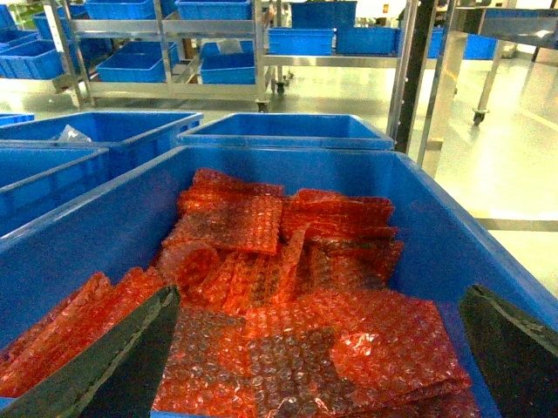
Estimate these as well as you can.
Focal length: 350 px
Fingertips: closer than 30 in to the blue tray at 109,231?
=> yes
